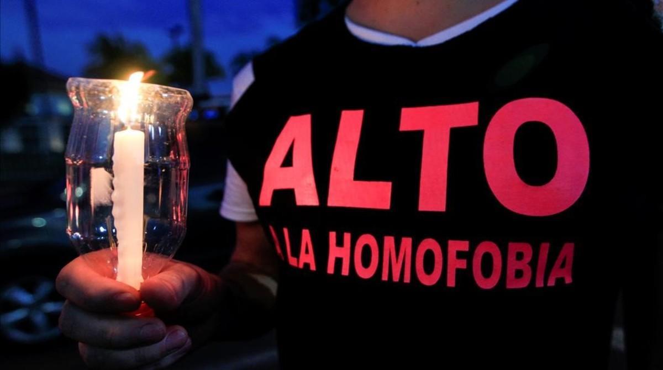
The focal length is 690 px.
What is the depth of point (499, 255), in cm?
56.2
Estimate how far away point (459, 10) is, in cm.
61.8
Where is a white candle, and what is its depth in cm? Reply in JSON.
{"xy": [129, 188], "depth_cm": 43.8}
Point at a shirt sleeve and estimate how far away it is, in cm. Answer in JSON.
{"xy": [233, 180], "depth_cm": 77.3}
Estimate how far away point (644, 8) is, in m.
0.570
